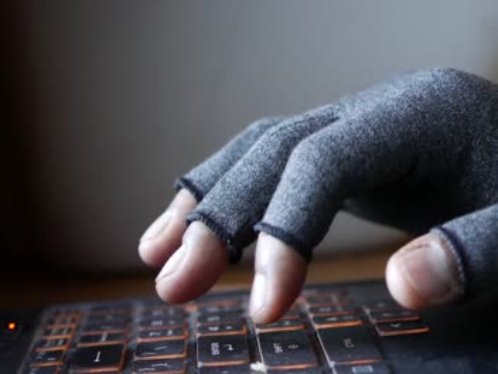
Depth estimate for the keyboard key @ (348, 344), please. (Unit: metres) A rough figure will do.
Roughly 0.30 meters from the viewpoint.
